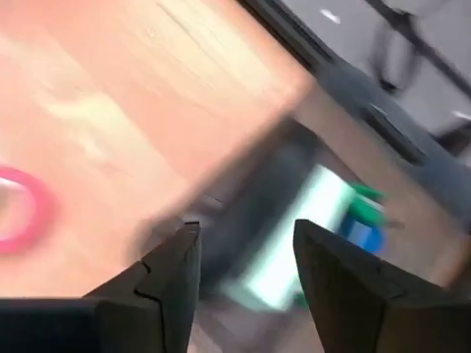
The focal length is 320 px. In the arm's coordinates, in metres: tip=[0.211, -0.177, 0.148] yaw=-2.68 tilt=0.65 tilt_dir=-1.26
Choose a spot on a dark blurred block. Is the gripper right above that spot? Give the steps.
Dark blurred block: at (259, 244)
Where the gripper would land: (217, 248)
Error right in the picture ≈ 0.028 m
Error up in the picture ≈ 0.003 m
Picture right, in the arm's axes = (cos(yaw), sin(yaw)) = (cos(-2.68), sin(-2.68)) = (-0.895, -0.445)
Picture up, in the arm's axes = (-sin(yaw), cos(yaw)) = (0.445, -0.895)
Move = error right × picture right + error up × picture up = 0.028 × (-0.895, -0.445) + 0.003 × (0.445, -0.895) = (-0.024, -0.015) m
Target = tip + move = (0.211, -0.177) + (-0.024, -0.015) = (0.187, -0.192) m
Distance to move = √((-0.024)² + (-0.015)²) = 0.028 m
Lined up (within 0.02 m)? 0.028 ≥ 0.02, so no
